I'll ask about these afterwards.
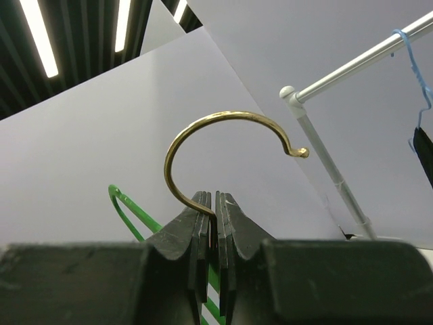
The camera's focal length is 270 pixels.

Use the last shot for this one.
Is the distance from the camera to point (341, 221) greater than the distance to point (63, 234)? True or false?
true
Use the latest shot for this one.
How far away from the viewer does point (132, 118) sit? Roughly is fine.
The range from the camera to point (132, 118) is 829 millimeters.
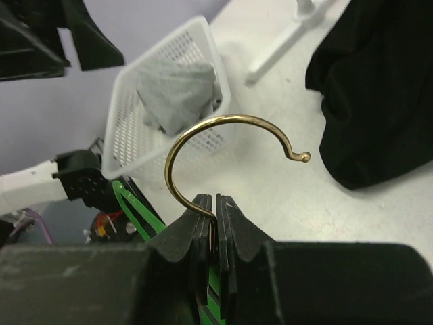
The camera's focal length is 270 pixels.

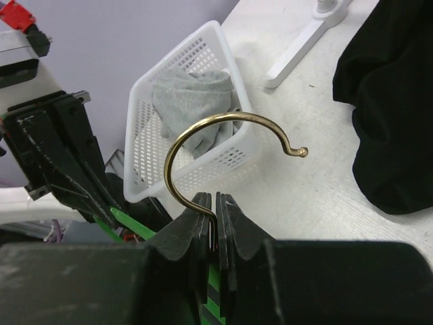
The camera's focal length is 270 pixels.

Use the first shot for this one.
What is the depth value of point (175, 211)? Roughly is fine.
The distance from the camera to point (175, 211) comes out to 801 millimeters.
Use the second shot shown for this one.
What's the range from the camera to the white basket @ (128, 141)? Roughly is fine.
The camera sees the white basket @ (128, 141) at a depth of 565 millimeters.
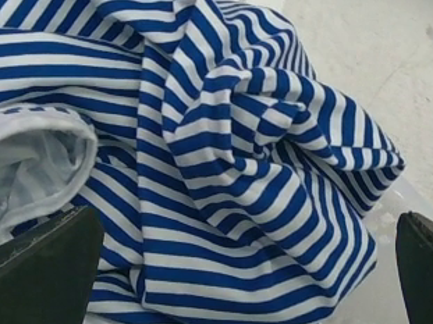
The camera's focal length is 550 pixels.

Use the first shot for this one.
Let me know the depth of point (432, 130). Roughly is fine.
The range from the camera to point (432, 130) is 598 millimeters.
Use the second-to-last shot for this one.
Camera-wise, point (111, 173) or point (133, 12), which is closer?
Of point (133, 12) and point (111, 173), the one nearer the lens is point (111, 173).
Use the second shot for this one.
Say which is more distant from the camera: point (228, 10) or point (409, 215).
Of point (228, 10) and point (409, 215), the camera is farther from point (228, 10).
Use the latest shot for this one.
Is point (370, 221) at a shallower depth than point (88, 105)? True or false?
false
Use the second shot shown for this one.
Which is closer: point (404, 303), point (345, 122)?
Out of point (404, 303) and point (345, 122), closest to the camera is point (404, 303).
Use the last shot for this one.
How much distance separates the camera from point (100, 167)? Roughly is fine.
The distance from the camera to point (100, 167) is 232 millimeters.
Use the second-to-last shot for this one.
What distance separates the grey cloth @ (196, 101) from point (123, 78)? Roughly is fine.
The segment joining the grey cloth @ (196, 101) and point (123, 78) has a length of 311 millimeters.
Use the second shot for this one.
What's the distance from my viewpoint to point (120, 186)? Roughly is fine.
Relative to the camera, point (120, 186) sits at a depth of 538 millimeters.
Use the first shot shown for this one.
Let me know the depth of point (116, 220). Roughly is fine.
Seen from the camera, point (116, 220) lies at a depth of 740 millimeters.
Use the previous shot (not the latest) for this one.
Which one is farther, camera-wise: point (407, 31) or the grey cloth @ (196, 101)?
Depth comparison of point (407, 31) and the grey cloth @ (196, 101): the farther is the grey cloth @ (196, 101).
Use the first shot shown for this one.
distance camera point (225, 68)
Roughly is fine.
Relative to the camera, point (225, 68) sits at a depth of 987 millimeters.
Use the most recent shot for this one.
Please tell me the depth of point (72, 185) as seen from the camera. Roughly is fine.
The camera sees point (72, 185) at a depth of 203 millimeters.
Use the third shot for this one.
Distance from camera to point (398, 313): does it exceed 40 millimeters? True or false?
false
